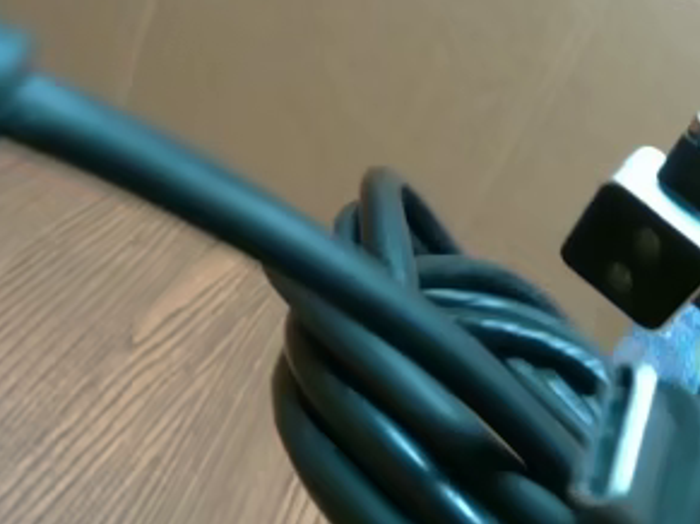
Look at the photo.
* **far object pixel [119, 388] vs pixel [39, 179]:** pixel [39, 179]
* **pixel [162, 409] z-depth:** 608 millimeters
* **distance camera to pixel [446, 443]:** 80 millimeters
* **measured distance pixel [248, 457] to pixel [162, 409]:** 75 millimeters
* **pixel [347, 87] compared to pixel [248, 457], nearer:** pixel [248, 457]
* **lens-to-pixel [82, 393] distance:** 592 millimeters
